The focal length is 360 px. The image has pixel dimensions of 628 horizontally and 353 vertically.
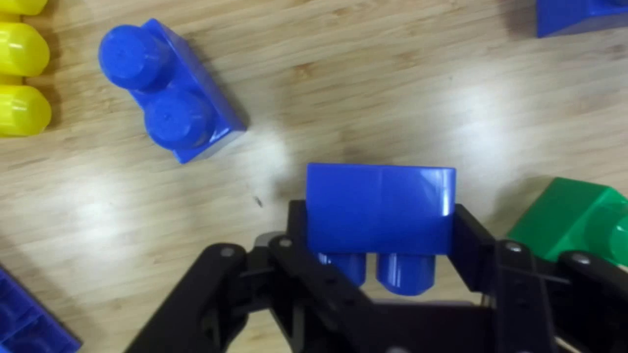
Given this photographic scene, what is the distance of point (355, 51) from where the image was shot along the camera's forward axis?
0.201 meters

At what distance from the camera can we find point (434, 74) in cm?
20.1

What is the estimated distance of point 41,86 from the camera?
8.19 inches

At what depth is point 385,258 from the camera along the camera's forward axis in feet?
0.518

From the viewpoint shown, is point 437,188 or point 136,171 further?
point 136,171

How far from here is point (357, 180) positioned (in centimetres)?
15.1

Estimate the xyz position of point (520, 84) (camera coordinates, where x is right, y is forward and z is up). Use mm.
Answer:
(115, 201, 52)

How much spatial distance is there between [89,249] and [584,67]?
308mm

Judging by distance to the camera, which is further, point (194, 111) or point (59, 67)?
point (59, 67)

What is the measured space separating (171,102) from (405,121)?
0.409 ft

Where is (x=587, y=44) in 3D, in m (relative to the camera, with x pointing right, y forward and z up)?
(0.149, 0.197, 0.073)

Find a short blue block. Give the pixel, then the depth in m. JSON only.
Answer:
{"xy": [379, 201], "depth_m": 0.150}

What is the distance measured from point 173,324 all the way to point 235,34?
164mm

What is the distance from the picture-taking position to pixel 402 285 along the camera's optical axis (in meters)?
0.156

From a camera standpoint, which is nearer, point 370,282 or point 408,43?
point 408,43

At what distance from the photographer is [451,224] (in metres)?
0.153

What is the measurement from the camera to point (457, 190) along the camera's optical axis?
21.1cm

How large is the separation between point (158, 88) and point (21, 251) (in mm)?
153
